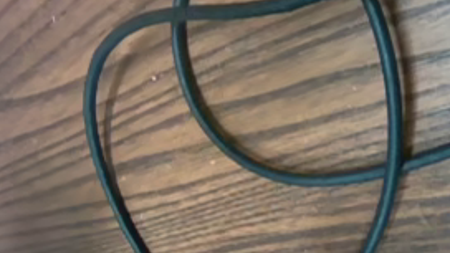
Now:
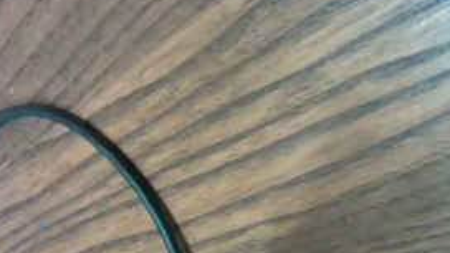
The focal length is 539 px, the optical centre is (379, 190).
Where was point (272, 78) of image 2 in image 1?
out of view
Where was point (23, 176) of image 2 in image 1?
out of view
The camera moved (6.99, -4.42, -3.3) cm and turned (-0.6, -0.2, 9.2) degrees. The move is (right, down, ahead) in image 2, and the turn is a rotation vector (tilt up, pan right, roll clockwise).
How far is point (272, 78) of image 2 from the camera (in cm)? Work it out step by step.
Match in image 1: out of view, so can't triangulate
Depth ≈ 12.0 cm
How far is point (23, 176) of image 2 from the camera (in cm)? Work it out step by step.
Match in image 1: out of view, so can't triangulate
Depth ≈ 17.0 cm
